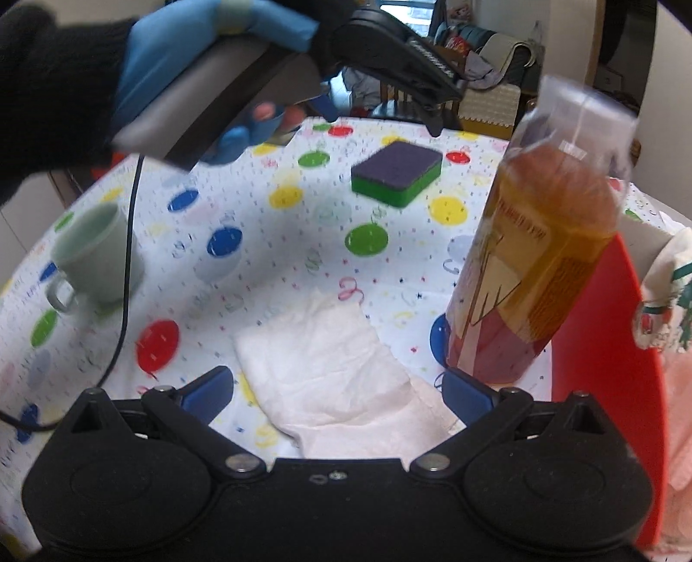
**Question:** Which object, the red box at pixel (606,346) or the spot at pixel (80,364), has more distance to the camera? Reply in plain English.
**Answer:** Out of the red box at pixel (606,346) and the spot at pixel (80,364), the one further from the camera is the spot at pixel (80,364).

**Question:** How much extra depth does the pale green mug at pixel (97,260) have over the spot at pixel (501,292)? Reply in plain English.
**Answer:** Taking the spot at pixel (501,292) as the reference, the pale green mug at pixel (97,260) is farther away by 6.4cm.

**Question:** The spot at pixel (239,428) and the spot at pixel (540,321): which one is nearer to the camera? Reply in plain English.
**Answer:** Checking the spot at pixel (239,428) against the spot at pixel (540,321), the one with less depth is the spot at pixel (540,321).

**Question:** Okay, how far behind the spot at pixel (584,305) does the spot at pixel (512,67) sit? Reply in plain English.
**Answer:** From the viewpoint, the spot at pixel (512,67) is farther than the spot at pixel (584,305) by approximately 110.5cm.

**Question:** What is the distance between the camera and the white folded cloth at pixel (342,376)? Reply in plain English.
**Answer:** From where the picture was taken, the white folded cloth at pixel (342,376) is about 20.4cm away.

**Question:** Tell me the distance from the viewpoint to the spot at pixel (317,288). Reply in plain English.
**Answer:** In camera coordinates, the spot at pixel (317,288) has a depth of 25.7cm.

